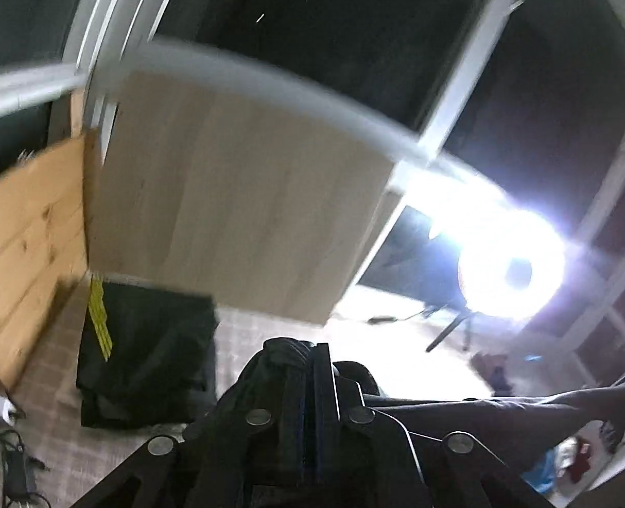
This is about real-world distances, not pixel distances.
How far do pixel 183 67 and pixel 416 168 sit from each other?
1.686 ft

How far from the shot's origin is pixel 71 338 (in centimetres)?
40.8

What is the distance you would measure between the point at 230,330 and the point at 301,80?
0.51 meters

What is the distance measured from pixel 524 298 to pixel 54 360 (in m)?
1.07

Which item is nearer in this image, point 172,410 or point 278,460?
point 278,460

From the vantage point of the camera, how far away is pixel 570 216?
0.84 m

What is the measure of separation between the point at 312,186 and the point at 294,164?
0.06 metres

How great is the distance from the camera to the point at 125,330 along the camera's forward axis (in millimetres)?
429

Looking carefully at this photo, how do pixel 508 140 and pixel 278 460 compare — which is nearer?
pixel 278 460

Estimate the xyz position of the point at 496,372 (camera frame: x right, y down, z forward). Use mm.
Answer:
(558, 352, 800)

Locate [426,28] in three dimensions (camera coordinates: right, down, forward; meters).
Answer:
(0.242, -0.488, 0.523)

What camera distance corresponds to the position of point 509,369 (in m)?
0.80

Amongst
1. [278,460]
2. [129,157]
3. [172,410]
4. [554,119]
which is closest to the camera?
[278,460]

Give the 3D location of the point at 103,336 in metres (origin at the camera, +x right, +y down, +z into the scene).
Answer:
(-0.324, 0.123, 0.402)

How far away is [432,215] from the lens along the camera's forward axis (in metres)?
0.73

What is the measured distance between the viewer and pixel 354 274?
68.7cm

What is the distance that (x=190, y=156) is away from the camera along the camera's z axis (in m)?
0.52

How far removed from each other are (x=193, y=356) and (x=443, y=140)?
0.66 m

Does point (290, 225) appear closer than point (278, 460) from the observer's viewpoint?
No

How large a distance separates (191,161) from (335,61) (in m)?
0.34

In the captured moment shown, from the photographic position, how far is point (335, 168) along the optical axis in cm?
58.9

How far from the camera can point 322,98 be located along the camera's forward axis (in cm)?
55.5

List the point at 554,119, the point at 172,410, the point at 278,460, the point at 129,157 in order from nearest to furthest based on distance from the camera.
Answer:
the point at 278,460 → the point at 172,410 → the point at 129,157 → the point at 554,119
